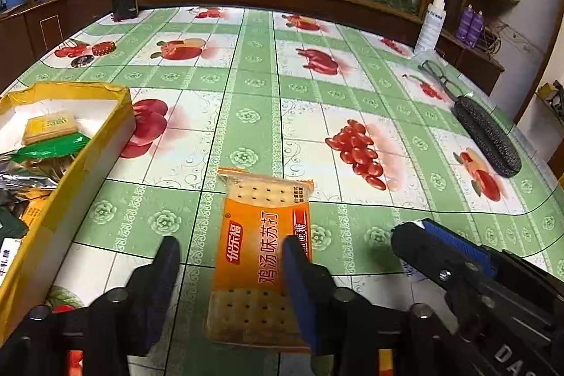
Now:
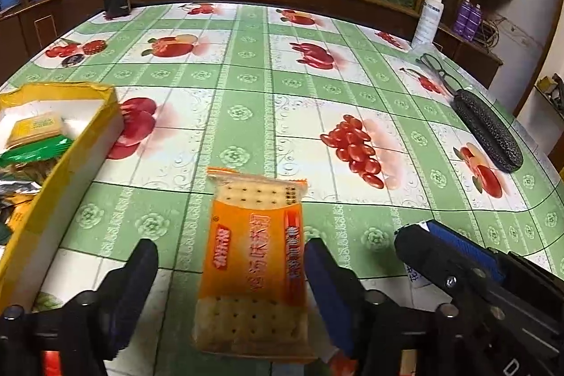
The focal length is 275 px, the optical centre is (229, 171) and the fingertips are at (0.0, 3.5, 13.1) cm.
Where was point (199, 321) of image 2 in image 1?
[212, 313]
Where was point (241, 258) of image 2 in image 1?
[253, 253]
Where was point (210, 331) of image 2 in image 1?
[223, 322]
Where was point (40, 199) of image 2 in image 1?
[58, 194]
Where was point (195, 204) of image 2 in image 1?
[207, 202]
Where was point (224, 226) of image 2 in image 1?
[236, 222]
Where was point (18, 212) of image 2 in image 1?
[33, 207]
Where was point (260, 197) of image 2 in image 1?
[270, 196]
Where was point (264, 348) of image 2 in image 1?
[273, 338]
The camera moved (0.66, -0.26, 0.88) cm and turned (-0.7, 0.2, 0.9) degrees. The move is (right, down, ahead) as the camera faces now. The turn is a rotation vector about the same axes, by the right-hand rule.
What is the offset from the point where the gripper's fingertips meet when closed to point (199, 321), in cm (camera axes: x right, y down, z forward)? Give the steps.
Match in image 1: (212, 313)
Lens distortion: too large to triangulate
Depth by eye ~ 11.8 cm
Right of the camera ~ -1.5 cm
Down from the camera ~ 7.3 cm
Offset = (right, down, depth) - fingertips = (-1.5, 7.3, 11.8) - (0.0, 3.5, 13.1) = (-1.5, 3.8, -1.3) cm
If I closed now, would that point be between the fingertips? no
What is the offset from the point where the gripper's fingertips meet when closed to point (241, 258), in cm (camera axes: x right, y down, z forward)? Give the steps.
Match in image 1: (253, 253)
Lens distortion: small
Without the rotation = (253, 253) rotated by (0.7, -0.2, -0.9) degrees = (253, 249)
Shift in x = 253 - 241 = 12 px
Pixels from centre = 253 - 229 = 24 px
Depth = (focal length * move right - pixels from centre * move ahead) / shift = (275 * 0.66 - 24 * 0.88) / 12 = (181.5 - 21.12) / 12 = 160.38 / 12 = 13.4 cm
Right of the camera ~ 0.6 cm
Down from the camera ~ 4.4 cm
Offset = (right, down, depth) - fingertips = (0.6, 4.4, 13.4) - (0.0, 3.5, 13.1) = (0.6, 0.9, 0.3) cm
If I closed now, would that point be between the fingertips? maybe
